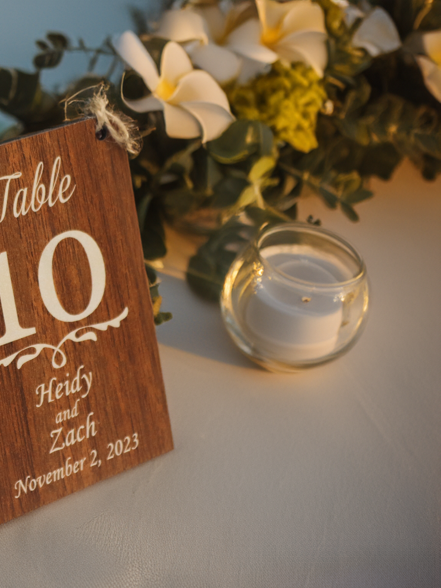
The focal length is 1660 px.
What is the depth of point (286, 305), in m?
0.792
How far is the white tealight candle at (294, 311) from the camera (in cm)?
78.7
